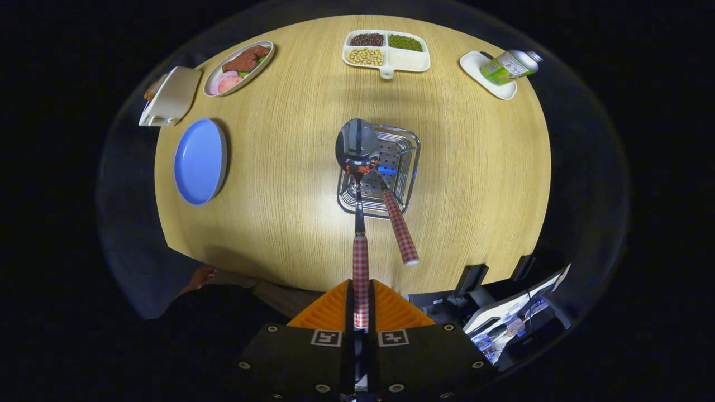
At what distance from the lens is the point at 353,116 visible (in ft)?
0.780

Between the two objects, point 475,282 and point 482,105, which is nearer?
point 482,105

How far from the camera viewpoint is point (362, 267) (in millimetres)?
121

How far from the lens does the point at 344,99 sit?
23.1cm

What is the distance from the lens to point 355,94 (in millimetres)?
228

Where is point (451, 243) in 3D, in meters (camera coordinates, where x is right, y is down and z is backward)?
(0.155, 0.070, -0.287)

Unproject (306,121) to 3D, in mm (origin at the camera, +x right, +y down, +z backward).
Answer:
(-85, -153, -242)

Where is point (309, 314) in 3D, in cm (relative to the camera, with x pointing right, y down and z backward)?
(-2.9, 6.9, -8.4)

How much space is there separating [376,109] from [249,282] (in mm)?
448

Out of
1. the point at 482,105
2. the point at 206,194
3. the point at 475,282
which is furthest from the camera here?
the point at 475,282

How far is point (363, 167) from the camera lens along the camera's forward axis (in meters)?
0.145

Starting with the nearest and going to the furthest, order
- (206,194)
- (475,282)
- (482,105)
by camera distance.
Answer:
1. (482,105)
2. (206,194)
3. (475,282)

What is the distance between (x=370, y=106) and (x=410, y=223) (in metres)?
0.215

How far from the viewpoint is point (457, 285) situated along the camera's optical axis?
313 millimetres

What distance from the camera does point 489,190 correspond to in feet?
0.851

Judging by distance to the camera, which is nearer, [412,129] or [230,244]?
[412,129]

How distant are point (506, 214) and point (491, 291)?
1.868ft

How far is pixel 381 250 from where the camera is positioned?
29.2 centimetres

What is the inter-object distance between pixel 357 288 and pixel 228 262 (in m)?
0.379

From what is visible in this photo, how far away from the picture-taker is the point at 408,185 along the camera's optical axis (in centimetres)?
26.1

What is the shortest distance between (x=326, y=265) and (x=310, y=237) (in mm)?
67

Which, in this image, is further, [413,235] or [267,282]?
[267,282]

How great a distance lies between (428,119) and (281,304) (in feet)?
1.455
